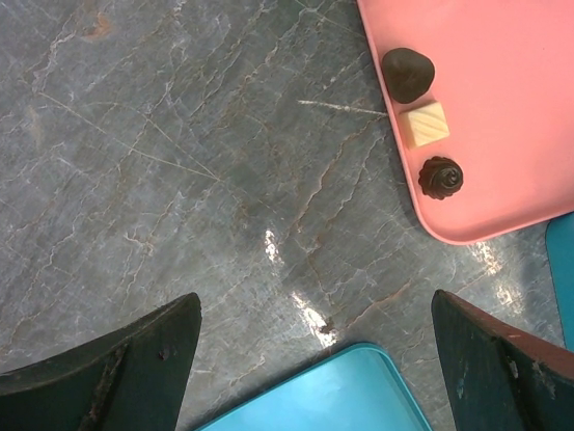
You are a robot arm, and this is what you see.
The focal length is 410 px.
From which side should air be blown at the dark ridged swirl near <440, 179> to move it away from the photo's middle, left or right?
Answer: Left.
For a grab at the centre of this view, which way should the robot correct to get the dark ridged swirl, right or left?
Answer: Right.
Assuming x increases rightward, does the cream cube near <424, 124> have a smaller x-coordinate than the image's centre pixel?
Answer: No.
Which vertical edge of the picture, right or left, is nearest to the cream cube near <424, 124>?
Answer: Right.
